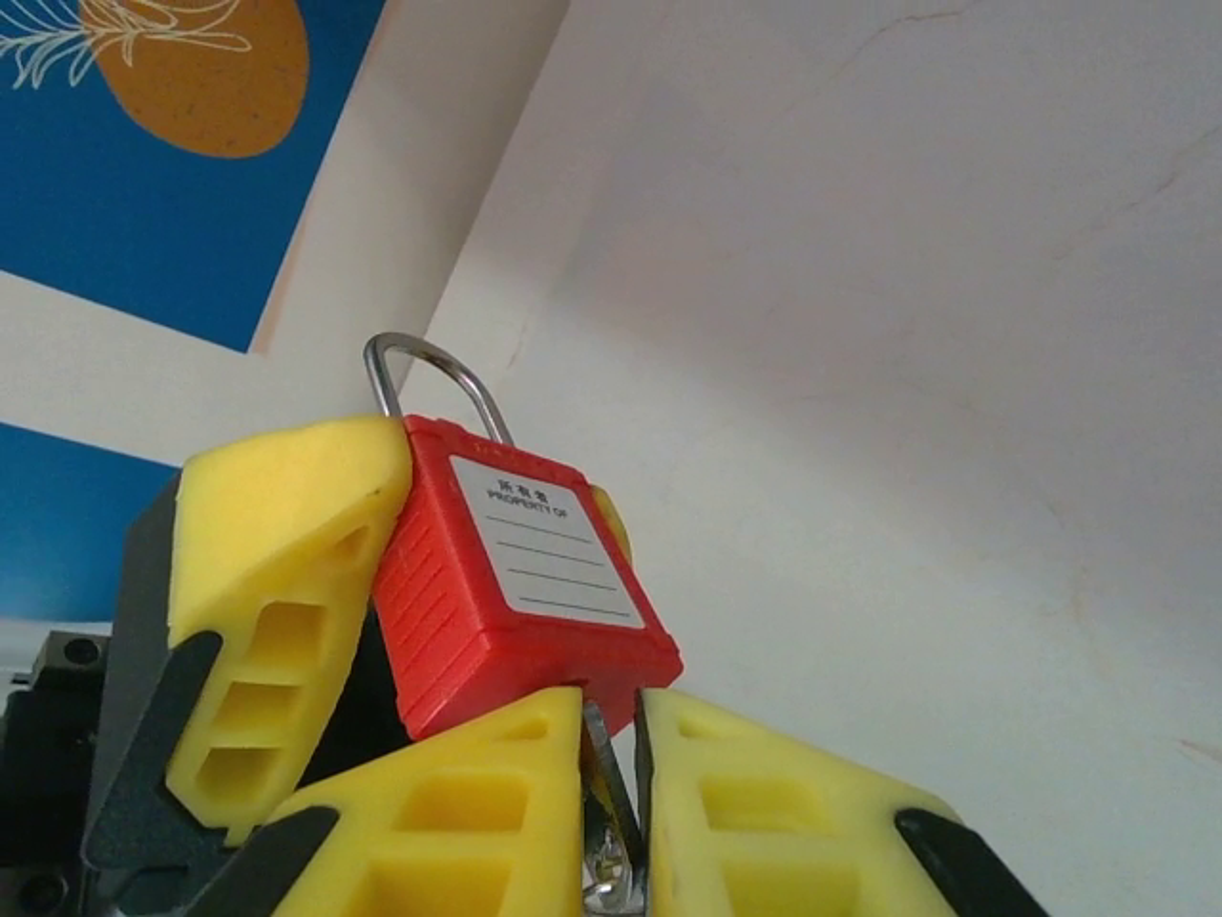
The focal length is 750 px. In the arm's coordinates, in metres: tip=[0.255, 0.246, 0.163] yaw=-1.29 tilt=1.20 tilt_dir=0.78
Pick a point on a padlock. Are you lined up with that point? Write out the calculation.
Padlock: at (506, 591)
Going straight down, the gripper lands at: (1112, 792)
Offset right in the picture ≈ -0.006 m
Offset up in the picture ≈ 0.016 m
Picture right, in the arm's axes = (cos(yaw), sin(yaw)) = (cos(-1.29), sin(-1.29)) = (0.277, -0.961)
Picture up, in the arm's axes = (-sin(yaw), cos(yaw)) = (0.961, 0.277)
Move = offset right * picture right + offset up * picture up = -0.006 * (0.277, -0.961) + 0.016 * (0.961, 0.277) = (0.014, 0.010) m
Target = tip + move = (0.255, 0.246) + (0.014, 0.010) = (0.269, 0.256) m
Distance to move = sqrt(0.014^2 + 0.010^2) = 0.017 m
Lined up (within 0.02 m)? 0.017 < 0.02, so yes
